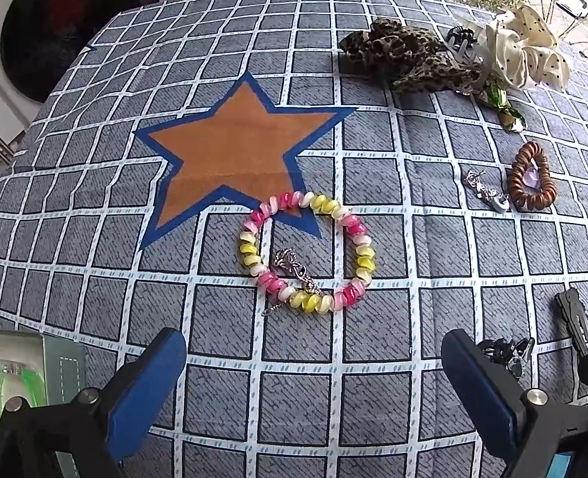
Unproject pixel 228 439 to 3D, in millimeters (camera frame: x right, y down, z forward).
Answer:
(-34, 99, 128)

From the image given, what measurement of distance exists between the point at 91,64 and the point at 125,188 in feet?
0.82

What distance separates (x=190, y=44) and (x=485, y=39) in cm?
28.3

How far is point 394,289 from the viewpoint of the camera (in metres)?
0.15

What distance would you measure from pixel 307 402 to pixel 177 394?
68 millimetres

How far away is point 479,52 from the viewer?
0.20m

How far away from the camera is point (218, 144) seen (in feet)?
0.66

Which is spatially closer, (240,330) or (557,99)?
(240,330)

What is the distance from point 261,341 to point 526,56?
28.2cm

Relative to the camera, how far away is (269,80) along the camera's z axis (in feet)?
0.74

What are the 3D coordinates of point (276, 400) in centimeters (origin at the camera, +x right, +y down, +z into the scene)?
(-1.0, 7.8, 13.6)

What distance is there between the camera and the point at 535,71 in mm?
164

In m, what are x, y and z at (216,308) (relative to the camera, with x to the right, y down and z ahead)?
(-0.041, 0.036, 0.156)

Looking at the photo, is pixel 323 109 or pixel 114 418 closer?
pixel 114 418

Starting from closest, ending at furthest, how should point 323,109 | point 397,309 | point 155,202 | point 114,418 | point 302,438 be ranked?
1. point 114,418
2. point 302,438
3. point 397,309
4. point 155,202
5. point 323,109

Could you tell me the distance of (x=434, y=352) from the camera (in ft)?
0.46

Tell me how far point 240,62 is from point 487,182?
0.22 metres

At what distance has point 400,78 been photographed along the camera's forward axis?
197 millimetres

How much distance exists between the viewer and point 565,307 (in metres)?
0.13

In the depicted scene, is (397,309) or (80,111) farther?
(80,111)

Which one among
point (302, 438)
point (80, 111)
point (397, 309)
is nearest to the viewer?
point (302, 438)

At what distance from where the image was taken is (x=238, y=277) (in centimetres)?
16.2

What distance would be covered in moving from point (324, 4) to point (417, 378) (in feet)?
1.27
